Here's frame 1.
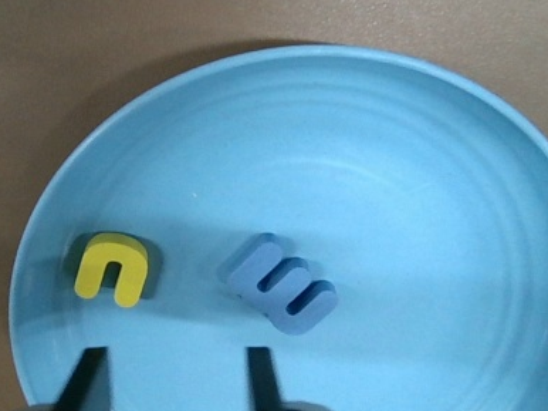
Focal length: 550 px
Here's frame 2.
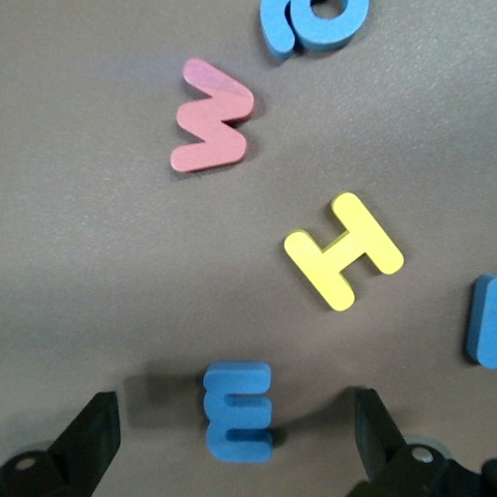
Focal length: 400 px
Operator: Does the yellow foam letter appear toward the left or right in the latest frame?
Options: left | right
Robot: right
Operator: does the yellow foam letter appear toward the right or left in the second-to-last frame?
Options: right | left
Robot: left
